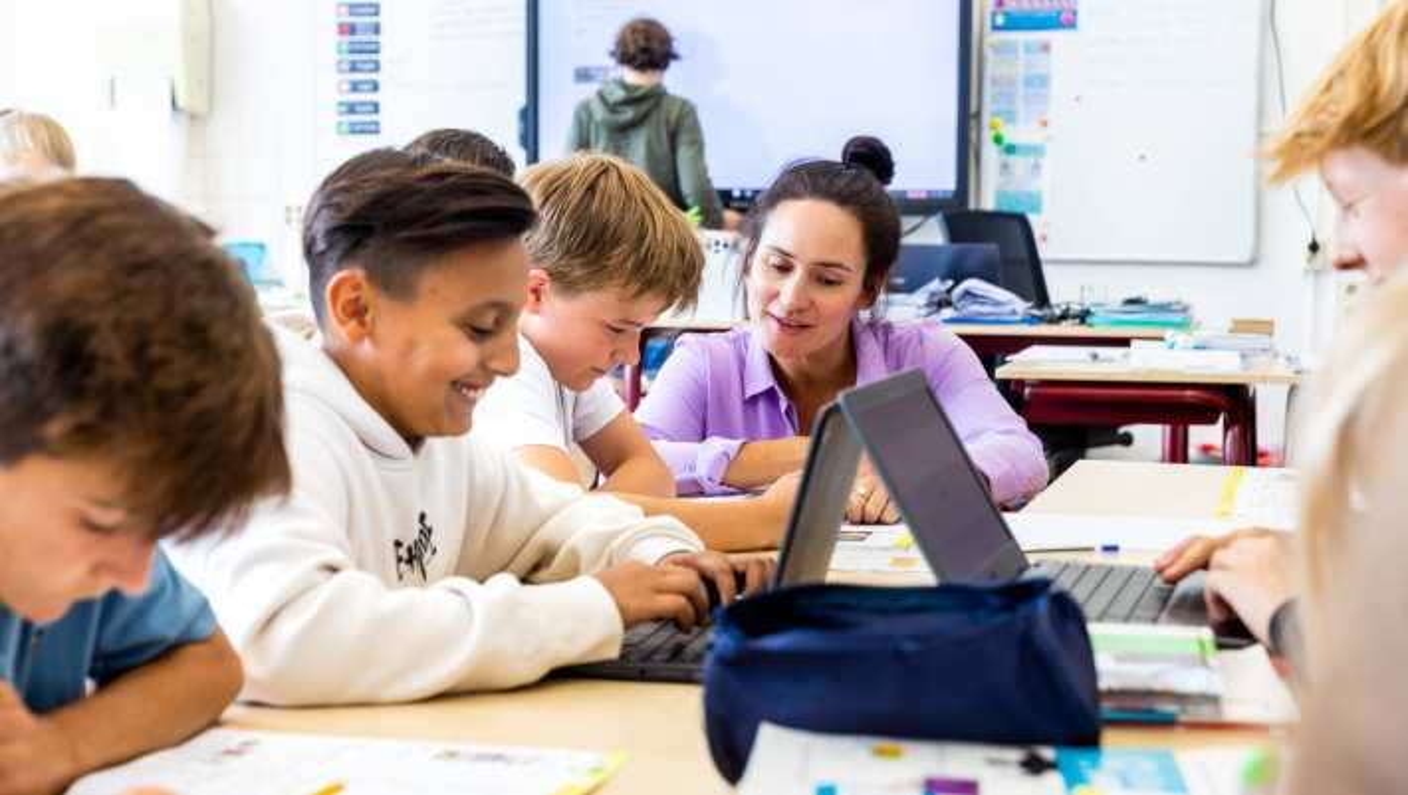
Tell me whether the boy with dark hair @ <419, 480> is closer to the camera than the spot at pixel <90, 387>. no
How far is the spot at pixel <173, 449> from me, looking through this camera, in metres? 1.929 metres
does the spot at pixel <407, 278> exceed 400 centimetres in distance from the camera no
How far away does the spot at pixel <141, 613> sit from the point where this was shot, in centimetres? 222.8 centimetres
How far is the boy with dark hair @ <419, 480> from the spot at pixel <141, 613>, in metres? 0.498 metres
